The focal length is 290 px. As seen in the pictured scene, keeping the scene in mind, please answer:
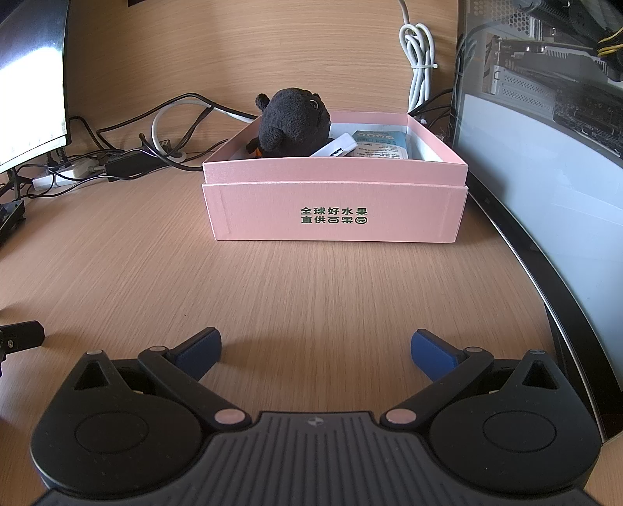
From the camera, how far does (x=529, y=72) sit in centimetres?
14.9

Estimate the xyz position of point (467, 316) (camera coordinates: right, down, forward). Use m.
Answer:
(0.098, 0.033, 0.168)

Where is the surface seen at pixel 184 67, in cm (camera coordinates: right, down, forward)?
(-20.3, -30.5, 34.0)

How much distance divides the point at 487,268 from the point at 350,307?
0.397 feet

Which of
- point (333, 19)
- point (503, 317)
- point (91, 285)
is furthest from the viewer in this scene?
point (333, 19)

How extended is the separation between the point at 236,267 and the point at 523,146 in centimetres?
24.8

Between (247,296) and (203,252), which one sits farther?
(203,252)

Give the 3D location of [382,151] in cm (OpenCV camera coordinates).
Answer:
(6.6, -11.2, 26.8)

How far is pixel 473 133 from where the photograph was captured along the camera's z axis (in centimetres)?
26.5

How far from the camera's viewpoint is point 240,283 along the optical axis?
0.193m

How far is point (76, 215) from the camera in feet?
0.942

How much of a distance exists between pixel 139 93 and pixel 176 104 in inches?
4.23

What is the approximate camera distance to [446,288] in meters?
0.188

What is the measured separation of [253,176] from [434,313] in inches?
5.99

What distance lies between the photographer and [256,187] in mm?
199

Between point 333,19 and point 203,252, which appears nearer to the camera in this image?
point 203,252

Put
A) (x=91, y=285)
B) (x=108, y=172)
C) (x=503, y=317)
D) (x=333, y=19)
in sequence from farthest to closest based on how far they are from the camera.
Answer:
(x=108, y=172) → (x=333, y=19) → (x=91, y=285) → (x=503, y=317)

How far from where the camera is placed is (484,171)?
9.78 inches

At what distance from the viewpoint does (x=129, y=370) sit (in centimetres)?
7.2

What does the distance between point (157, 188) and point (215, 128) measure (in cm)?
14.8

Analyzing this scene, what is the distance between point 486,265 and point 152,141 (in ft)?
1.688

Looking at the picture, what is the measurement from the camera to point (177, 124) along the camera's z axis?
0.400 meters

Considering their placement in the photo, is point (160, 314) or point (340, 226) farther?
point (340, 226)
